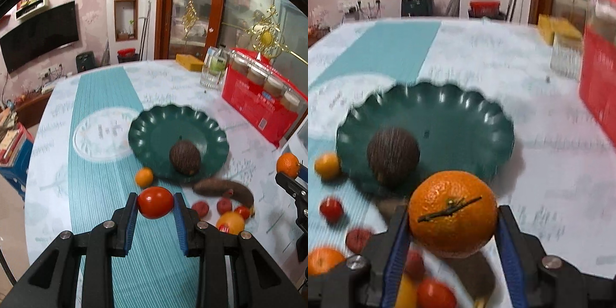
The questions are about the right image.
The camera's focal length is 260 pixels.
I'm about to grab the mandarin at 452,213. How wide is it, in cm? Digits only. 4
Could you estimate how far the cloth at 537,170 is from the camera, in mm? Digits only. 330
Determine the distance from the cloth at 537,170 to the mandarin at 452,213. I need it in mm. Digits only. 258
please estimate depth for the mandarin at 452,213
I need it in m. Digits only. 0.10
